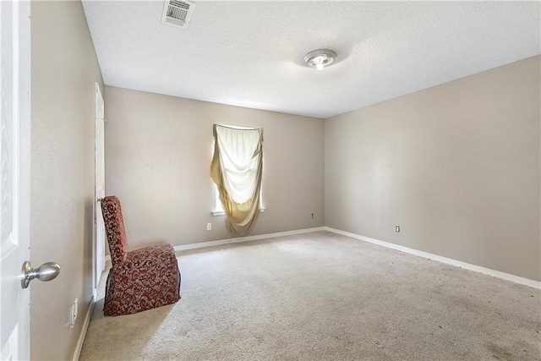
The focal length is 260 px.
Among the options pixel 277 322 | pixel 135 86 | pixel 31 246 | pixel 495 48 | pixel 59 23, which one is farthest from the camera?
pixel 135 86

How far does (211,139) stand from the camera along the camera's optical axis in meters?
4.36

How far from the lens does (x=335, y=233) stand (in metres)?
5.26

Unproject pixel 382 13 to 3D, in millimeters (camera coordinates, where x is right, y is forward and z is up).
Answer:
(887, 2029, 1318)

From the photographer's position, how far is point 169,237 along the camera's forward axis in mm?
4016

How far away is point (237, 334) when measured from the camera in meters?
1.95

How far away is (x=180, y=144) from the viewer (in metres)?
4.10

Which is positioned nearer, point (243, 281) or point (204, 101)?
point (243, 281)

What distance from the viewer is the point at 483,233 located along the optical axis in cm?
315

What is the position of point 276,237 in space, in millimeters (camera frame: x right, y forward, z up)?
(123, 4953, -1094)

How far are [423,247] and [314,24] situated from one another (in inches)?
134

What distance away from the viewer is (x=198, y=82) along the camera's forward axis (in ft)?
11.3

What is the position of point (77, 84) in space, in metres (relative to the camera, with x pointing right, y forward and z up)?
(-1.34, 1.78, 0.66)

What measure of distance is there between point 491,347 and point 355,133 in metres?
3.72

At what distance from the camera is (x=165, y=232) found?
3977 mm

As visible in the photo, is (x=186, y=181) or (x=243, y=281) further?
(x=186, y=181)

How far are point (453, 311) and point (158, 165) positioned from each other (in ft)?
13.1

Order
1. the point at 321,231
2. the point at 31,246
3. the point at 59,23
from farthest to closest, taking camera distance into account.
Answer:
the point at 321,231
the point at 59,23
the point at 31,246

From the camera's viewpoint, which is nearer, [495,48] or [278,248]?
[495,48]

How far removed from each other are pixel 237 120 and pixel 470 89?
3415mm

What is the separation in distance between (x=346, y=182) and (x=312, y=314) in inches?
130

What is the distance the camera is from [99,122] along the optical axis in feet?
9.41

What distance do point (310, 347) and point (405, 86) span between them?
11.5ft
